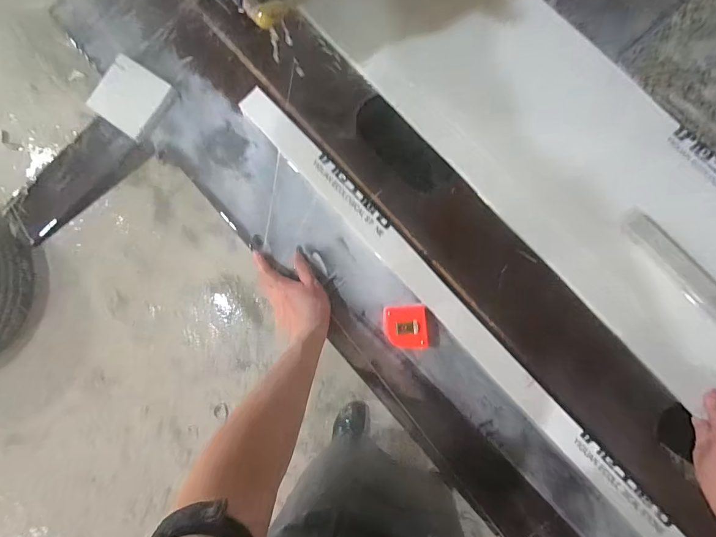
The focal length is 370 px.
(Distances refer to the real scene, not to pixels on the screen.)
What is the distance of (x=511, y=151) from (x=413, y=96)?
17.0cm

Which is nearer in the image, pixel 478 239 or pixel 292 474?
pixel 478 239

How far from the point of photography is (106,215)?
141.2cm

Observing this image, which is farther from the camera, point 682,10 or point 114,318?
point 114,318

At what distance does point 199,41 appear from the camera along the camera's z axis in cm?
63.0

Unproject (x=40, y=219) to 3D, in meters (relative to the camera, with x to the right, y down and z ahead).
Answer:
(-0.538, -0.083, 0.635)

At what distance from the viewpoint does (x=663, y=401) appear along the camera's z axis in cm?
52.3

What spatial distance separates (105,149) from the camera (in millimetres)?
638

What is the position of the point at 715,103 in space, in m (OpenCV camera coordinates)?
(0.504, -0.233, 0.530)

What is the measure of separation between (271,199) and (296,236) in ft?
0.24

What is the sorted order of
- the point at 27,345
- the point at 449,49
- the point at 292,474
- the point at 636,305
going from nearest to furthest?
1. the point at 636,305
2. the point at 449,49
3. the point at 292,474
4. the point at 27,345

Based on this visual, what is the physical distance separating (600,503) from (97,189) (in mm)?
927

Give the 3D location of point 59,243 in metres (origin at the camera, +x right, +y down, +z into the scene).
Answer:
(-1.127, -0.095, 1.414)

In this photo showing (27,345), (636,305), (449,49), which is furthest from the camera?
(27,345)

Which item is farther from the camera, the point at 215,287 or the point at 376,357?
the point at 215,287

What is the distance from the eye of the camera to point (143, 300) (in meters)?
1.44

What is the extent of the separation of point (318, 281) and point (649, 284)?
462mm

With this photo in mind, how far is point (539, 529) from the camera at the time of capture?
52.4 cm

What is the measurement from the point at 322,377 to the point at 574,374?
899 millimetres

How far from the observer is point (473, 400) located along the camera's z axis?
0.55 m

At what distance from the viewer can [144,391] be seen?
4.795 feet

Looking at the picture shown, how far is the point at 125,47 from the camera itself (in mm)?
651

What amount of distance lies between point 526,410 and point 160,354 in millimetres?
1384
